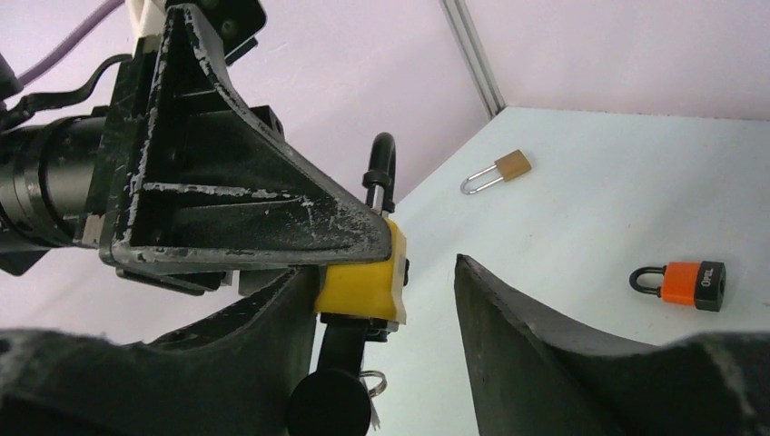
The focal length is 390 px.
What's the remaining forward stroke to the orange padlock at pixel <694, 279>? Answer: Close to 9.7cm.
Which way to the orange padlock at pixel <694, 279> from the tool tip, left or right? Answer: Going by the photo, right.
